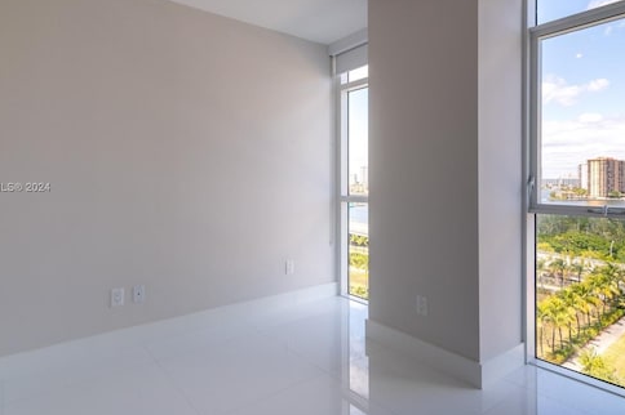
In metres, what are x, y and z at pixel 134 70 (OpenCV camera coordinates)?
(-1.32, -1.02, 2.59)

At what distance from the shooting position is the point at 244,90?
317 cm

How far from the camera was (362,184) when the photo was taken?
372 centimetres

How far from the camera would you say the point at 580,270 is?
2.36 meters

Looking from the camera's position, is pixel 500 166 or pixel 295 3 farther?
pixel 295 3

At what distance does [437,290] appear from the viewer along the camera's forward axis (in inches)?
96.9

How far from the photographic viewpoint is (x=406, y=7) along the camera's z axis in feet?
8.26

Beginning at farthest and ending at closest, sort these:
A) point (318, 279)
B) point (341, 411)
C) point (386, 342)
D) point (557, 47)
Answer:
point (318, 279) → point (386, 342) → point (557, 47) → point (341, 411)

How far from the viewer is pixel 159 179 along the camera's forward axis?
9.06 feet

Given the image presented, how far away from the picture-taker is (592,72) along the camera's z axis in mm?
2209

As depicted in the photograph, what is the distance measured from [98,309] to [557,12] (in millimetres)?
3635

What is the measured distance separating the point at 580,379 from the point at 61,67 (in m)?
3.82

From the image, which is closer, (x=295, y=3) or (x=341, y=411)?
(x=341, y=411)

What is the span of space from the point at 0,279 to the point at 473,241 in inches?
114

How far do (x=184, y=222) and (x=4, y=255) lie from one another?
44.8 inches

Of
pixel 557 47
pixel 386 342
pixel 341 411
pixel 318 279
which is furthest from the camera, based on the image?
pixel 318 279

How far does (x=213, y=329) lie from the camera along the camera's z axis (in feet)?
9.96

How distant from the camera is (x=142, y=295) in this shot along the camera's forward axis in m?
2.72

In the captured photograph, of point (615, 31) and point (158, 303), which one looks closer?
point (615, 31)

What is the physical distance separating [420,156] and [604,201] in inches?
42.2

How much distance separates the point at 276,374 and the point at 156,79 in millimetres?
2285

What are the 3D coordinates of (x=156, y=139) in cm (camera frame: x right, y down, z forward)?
(-121, -53, 273)

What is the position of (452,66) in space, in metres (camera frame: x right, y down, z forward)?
(0.88, -0.89, 2.27)
